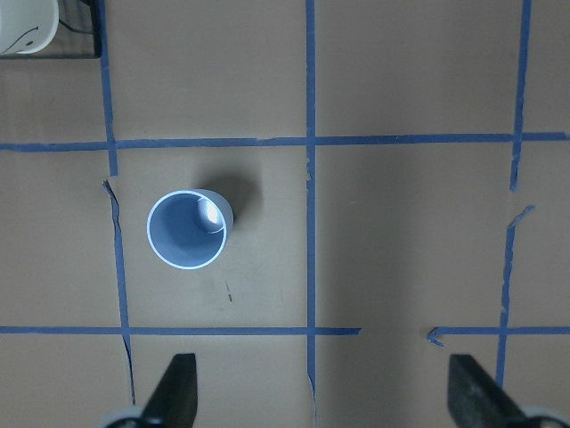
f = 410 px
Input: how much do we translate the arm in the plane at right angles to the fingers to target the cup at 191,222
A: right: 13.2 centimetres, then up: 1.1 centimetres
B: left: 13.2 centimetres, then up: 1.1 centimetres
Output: B
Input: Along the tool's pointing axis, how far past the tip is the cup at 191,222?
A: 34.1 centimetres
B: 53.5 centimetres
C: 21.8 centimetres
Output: A
